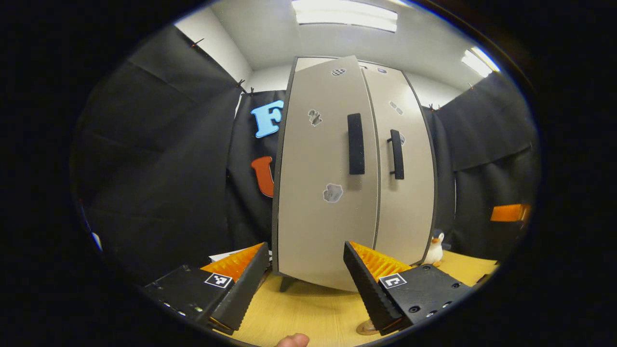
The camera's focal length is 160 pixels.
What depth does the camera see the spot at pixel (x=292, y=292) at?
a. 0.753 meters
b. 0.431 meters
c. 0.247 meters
b
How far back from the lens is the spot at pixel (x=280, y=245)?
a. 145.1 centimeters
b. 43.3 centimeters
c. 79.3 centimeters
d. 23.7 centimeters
b
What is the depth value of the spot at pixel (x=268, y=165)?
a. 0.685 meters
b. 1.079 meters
b
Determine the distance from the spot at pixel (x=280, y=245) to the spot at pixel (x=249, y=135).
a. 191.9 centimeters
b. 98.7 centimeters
b
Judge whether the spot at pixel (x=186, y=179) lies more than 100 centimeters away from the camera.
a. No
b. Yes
a
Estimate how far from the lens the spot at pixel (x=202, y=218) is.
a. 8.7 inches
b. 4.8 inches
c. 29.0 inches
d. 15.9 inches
c
